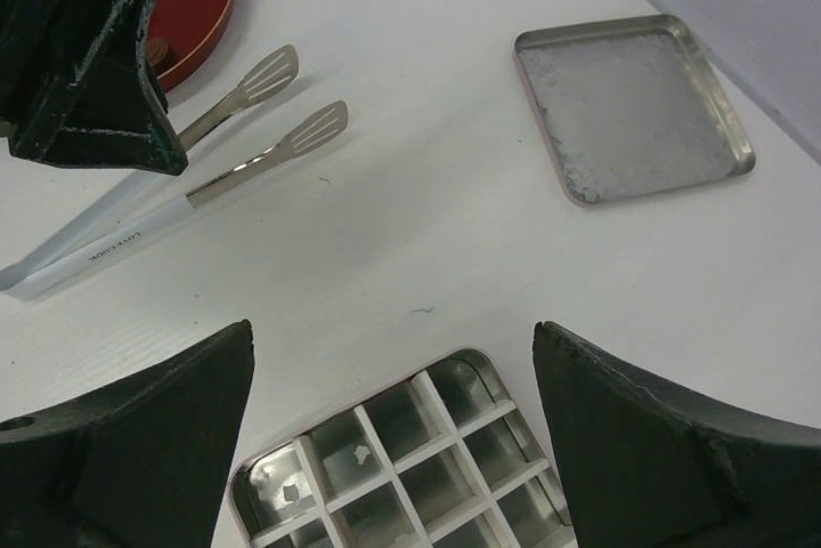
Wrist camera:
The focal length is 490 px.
### fingertips to the metal tray @ [642, 130], forward component along the gripper's axis only in m? A rough figure will do.
0.31 metres.

### In which direction and by how much should the end effector translate sideways to align with the metal tray @ [642, 130] in m? A rough figure will do.
0.23 metres right.

